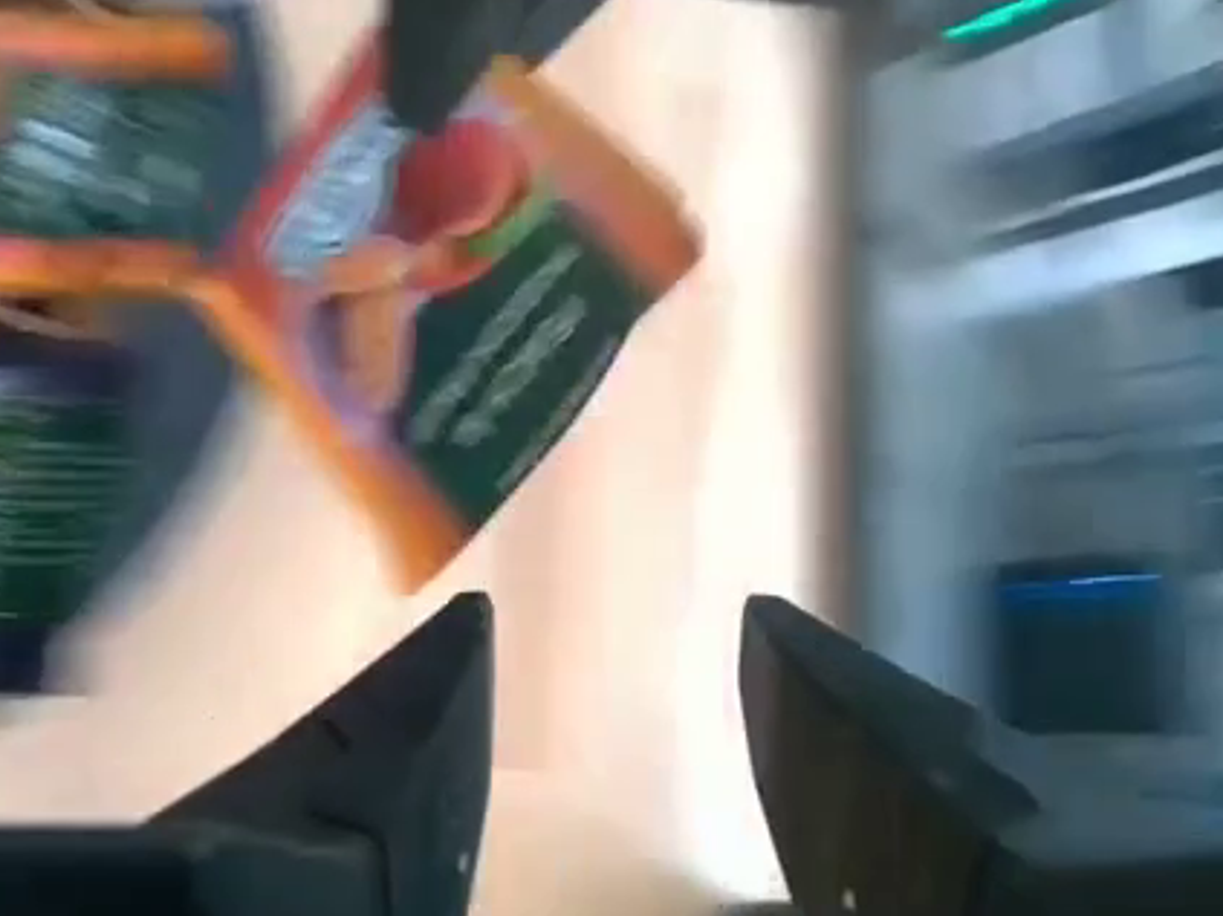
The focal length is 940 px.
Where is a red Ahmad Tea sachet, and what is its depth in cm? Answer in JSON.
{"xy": [438, 278], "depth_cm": 13.5}
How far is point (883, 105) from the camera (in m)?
0.597
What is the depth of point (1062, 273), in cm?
311.8
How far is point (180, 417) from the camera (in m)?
0.264
